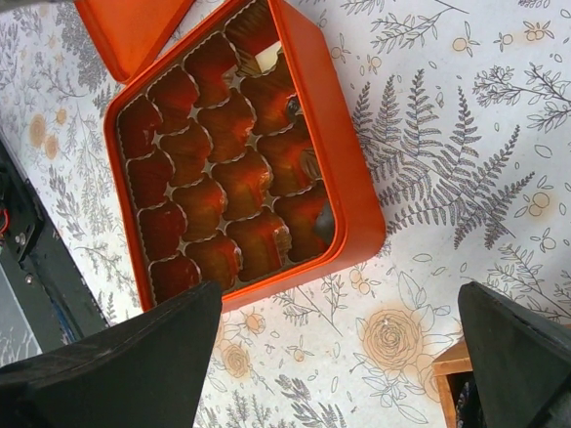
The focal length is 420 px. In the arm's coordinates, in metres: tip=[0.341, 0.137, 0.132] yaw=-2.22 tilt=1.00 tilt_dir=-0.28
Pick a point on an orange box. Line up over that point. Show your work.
Orange box: at (247, 24)
Going straight down, the gripper lands at: (444, 274)
Gap right in the image ~ -0.118 m
Gap up in the image ~ 0.168 m
Image right, in the arm's axes = (cos(yaw), sin(yaw)) = (cos(-2.22), sin(-2.22)) = (-0.605, -0.797)
Image up, in the arm's axes = (-sin(yaw), cos(yaw)) = (0.797, -0.605)
Move = gap right * image right + gap up * image up = -0.118 * (-0.605, -0.797) + 0.168 * (0.797, -0.605) = (0.205, -0.008) m
New position = tip + move = (0.341, 0.137) + (0.205, -0.008) = (0.546, 0.129) m
Length of the move = sqrt(0.205**2 + (-0.008)**2) = 0.205 m
Already lined up (within 0.02 m)? 0.205 >= 0.02, so no
